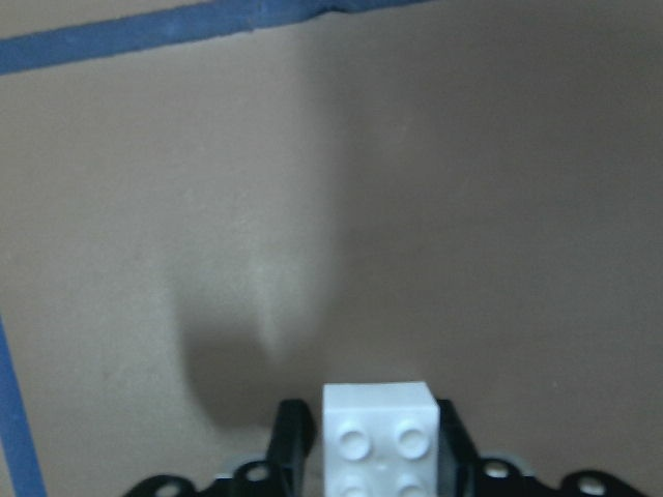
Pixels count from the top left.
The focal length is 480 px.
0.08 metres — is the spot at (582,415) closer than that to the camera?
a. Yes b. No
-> b
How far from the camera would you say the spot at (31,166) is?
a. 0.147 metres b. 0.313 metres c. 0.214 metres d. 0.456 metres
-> a
